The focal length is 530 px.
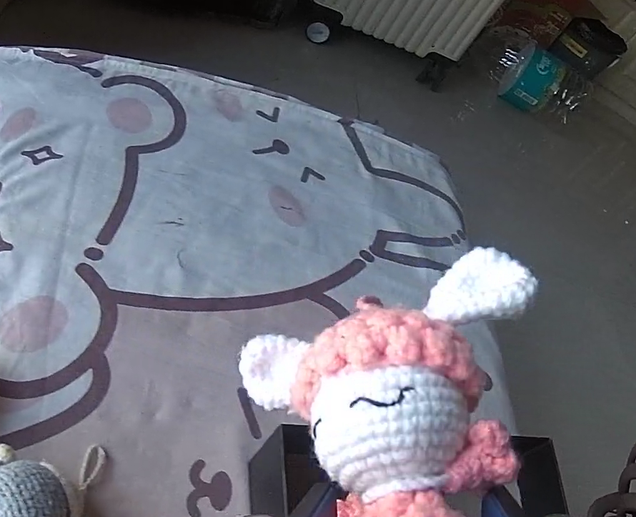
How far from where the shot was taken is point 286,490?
24.6cm

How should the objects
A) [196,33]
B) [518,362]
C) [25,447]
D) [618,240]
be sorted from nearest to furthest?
[25,447] → [518,362] → [196,33] → [618,240]

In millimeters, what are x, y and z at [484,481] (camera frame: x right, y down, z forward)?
(42, 57, 123)

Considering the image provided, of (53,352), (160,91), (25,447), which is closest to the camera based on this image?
(25,447)

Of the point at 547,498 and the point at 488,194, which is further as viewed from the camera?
the point at 488,194

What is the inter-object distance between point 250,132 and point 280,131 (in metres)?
0.032

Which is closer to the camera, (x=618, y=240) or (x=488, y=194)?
(x=488, y=194)

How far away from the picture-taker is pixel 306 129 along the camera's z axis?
547 millimetres

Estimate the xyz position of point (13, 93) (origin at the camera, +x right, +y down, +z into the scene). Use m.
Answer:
(-0.295, -0.172, 0.437)

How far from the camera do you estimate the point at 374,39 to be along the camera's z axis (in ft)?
3.901

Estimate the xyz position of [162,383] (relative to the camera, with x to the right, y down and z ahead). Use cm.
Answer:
(-10.2, 7.6, 32.9)

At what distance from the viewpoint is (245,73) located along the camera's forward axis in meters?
0.903

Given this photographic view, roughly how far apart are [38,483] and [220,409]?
0.445ft

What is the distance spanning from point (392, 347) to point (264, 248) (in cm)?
30.7

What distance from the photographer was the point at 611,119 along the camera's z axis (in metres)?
1.662

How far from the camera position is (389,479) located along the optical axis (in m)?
0.121

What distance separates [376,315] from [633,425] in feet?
2.727

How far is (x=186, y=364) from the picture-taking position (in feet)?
1.127

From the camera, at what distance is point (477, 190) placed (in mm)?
960

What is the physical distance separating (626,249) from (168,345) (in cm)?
112.0

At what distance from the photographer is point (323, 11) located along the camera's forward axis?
1038 millimetres

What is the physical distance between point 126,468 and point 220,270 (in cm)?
16.6

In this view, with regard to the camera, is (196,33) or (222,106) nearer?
(222,106)
